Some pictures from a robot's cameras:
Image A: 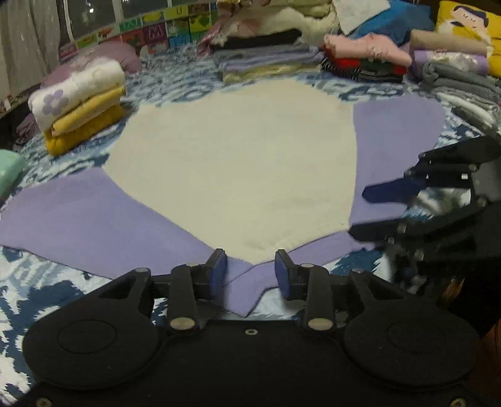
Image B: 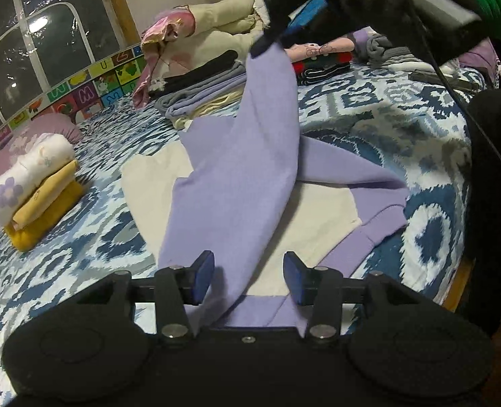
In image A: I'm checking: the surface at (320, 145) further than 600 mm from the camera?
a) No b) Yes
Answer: a
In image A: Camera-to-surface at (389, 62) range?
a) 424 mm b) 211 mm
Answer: a
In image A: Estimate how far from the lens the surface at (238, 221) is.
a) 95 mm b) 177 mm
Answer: b
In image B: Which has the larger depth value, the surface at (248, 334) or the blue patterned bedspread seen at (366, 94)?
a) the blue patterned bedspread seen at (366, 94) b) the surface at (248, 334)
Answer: a
